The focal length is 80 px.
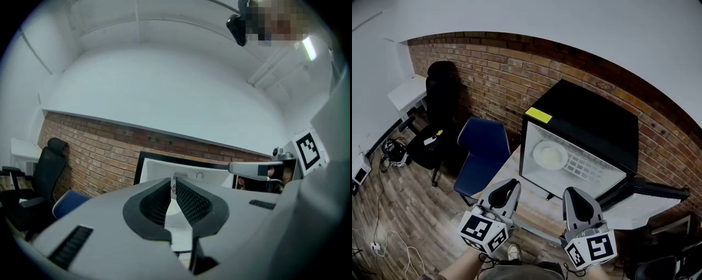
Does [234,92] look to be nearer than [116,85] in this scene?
No

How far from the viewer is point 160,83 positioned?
0.72 metres

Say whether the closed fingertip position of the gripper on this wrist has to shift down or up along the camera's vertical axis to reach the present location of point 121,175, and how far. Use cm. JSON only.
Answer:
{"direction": "down", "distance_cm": 25.9}

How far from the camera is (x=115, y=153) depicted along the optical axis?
2.091 ft

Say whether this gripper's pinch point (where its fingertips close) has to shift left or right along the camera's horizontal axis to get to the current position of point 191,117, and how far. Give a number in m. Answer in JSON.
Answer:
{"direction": "right", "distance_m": 0.131}

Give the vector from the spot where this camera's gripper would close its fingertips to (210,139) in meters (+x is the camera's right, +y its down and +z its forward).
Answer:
(0.294, -0.046, 0.545)

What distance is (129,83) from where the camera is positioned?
26.40 inches

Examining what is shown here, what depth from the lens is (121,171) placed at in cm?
60.8

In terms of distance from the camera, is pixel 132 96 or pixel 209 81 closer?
pixel 132 96

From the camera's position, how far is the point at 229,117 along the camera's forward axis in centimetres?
75.1

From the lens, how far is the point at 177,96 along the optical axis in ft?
2.32

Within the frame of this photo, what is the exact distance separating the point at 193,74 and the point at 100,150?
4.274 feet

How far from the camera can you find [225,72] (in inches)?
38.75

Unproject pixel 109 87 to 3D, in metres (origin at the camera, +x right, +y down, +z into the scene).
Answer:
(-0.666, -0.521, 0.629)

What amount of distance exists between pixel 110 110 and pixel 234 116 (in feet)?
3.99

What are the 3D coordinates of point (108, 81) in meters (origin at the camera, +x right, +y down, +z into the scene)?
(-0.728, -0.632, 0.644)

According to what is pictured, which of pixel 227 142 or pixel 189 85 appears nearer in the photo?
pixel 227 142

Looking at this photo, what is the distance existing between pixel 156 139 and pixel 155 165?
44.7 centimetres

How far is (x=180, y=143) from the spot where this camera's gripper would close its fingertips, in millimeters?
637

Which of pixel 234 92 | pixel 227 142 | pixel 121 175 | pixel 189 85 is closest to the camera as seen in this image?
pixel 121 175

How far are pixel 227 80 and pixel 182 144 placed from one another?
3.781 ft

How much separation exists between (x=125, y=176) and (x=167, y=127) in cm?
54.7

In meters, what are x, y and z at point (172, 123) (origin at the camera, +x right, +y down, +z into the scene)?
(-0.016, -0.117, 0.635)

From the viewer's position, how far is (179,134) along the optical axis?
0.63m

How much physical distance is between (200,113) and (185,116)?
15.6 cm

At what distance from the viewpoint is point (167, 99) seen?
68.3cm

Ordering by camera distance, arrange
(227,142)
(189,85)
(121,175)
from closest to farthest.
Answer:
(121,175)
(227,142)
(189,85)
